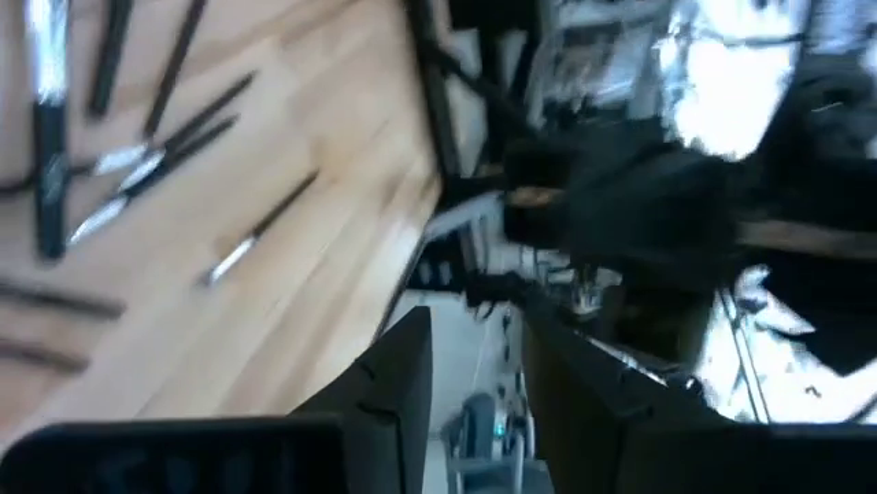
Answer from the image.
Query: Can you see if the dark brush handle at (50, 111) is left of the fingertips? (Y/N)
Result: Y.
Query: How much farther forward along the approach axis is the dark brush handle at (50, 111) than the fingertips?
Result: 9.8 cm.
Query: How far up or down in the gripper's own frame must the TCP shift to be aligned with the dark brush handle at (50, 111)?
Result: Up by 4.7 cm.
